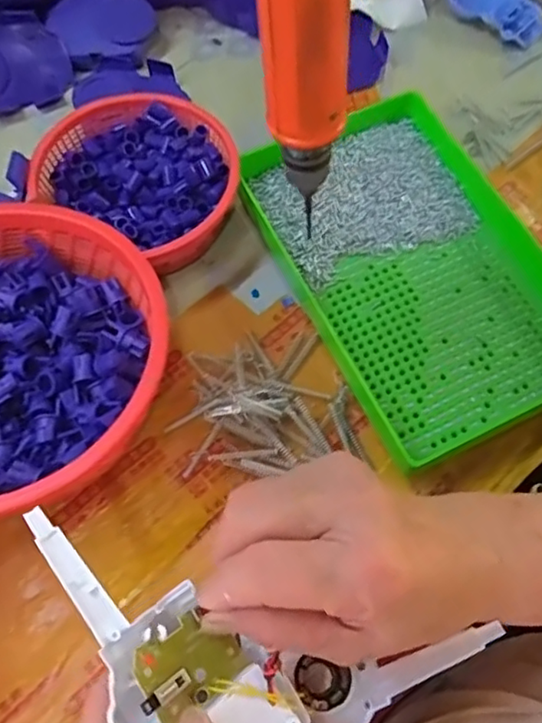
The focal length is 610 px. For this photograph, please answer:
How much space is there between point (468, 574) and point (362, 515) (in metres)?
0.064

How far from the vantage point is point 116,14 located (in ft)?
1.667

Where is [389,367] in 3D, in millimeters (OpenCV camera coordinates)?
(75, 4, 382)

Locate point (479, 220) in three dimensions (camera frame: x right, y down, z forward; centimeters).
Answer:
(14.3, -9.6, 42.0)

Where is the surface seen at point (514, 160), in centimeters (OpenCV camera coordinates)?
(18.3, -15.0, 46.1)

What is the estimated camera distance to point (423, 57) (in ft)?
1.679

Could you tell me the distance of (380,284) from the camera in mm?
408

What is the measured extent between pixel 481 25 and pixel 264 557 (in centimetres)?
49.6

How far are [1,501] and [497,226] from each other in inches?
13.18

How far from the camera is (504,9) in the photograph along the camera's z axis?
50.9cm

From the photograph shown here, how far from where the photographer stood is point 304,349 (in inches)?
15.86

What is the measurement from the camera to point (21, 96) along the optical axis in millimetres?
504

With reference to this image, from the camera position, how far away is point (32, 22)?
50.0 cm

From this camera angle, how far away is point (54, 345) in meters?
0.370

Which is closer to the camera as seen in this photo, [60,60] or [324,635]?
[324,635]

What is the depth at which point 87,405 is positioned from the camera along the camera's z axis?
35.2 cm

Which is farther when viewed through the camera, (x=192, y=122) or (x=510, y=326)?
(x=192, y=122)

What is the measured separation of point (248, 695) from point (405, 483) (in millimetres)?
160

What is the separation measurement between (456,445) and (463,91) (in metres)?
0.296

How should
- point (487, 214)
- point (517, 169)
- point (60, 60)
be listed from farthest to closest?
point (60, 60) → point (517, 169) → point (487, 214)

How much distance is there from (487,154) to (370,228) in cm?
12.5

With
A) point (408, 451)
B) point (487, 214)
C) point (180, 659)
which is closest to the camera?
point (180, 659)

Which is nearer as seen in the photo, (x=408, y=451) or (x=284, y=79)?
(x=284, y=79)
